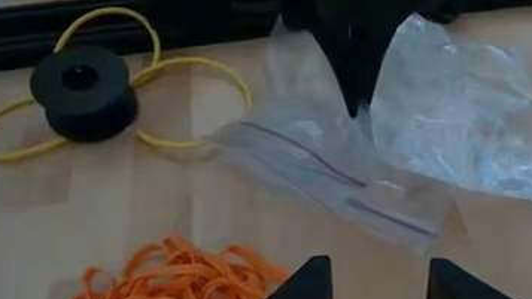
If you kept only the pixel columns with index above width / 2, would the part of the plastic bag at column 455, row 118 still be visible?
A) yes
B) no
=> A
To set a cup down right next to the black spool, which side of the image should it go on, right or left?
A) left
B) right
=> A
